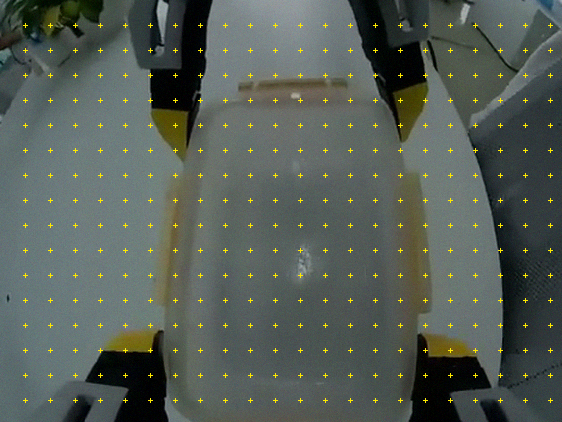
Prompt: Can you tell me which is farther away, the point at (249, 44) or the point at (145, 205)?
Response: The point at (249, 44) is farther.

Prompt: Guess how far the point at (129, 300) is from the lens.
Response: 171 mm or so.

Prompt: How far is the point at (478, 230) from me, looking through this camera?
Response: 157 mm.

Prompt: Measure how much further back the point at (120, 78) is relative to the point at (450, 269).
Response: The gap is 130 mm.

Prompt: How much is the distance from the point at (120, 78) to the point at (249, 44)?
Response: That's roughly 202 mm.

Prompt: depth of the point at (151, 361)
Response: Maybe 71 mm.

